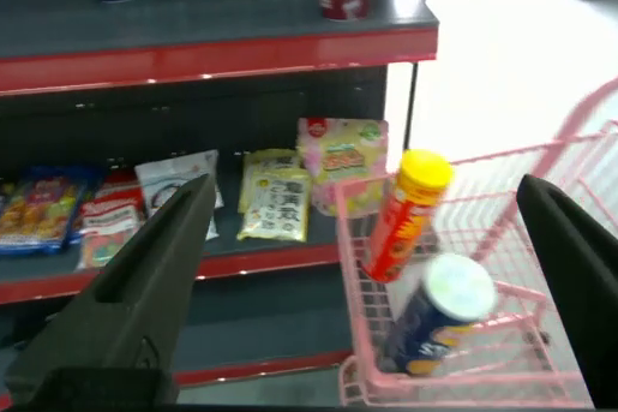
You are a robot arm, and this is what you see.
Looking at the red can located at column 405, row 216, how wide is it?
1: 7.9 in
2: 4.2 in
3: 1.2 in
4: 2.2 in
=> 4
Of the blue can located at column 438, row 316 and the red can located at column 405, row 216, which one is farther from the camera?
1: the blue can
2: the red can
=> 2
